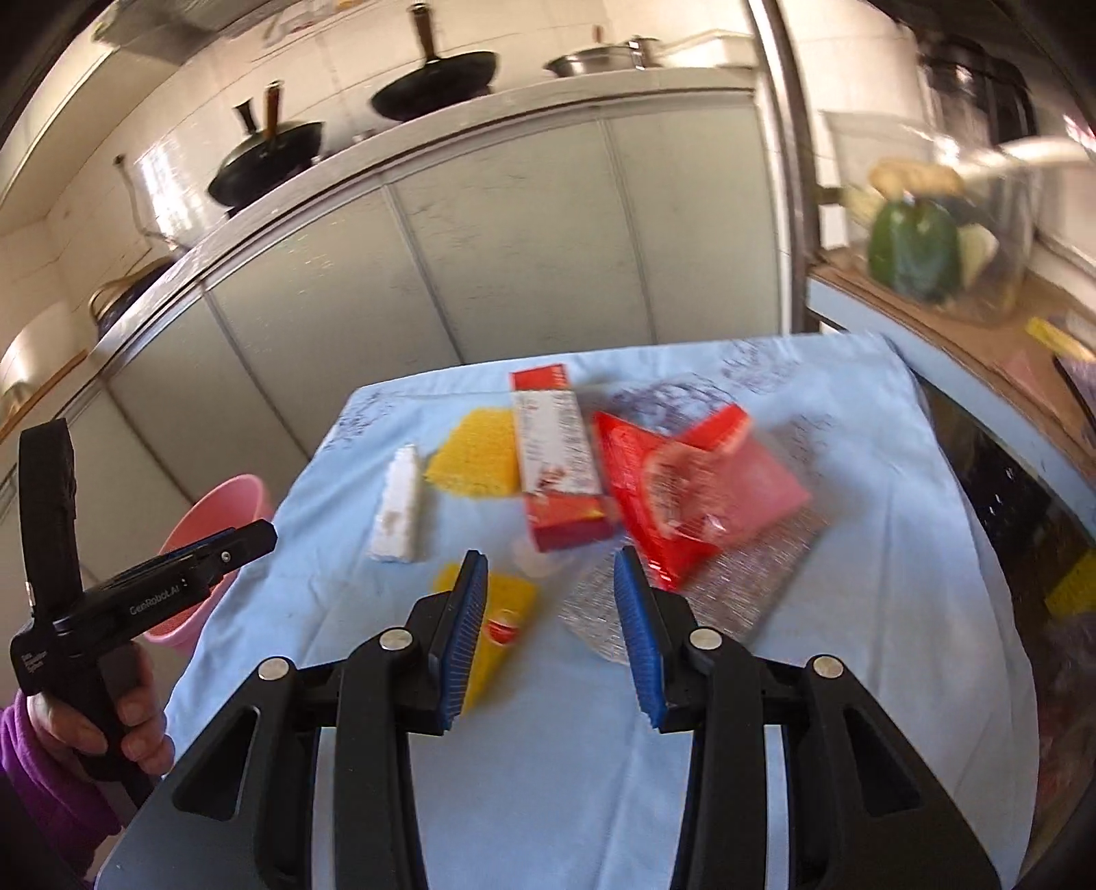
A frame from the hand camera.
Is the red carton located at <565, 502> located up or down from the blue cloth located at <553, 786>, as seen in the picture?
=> up
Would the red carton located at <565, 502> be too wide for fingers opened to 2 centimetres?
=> Yep
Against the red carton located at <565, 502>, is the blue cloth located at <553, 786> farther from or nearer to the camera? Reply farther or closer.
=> closer
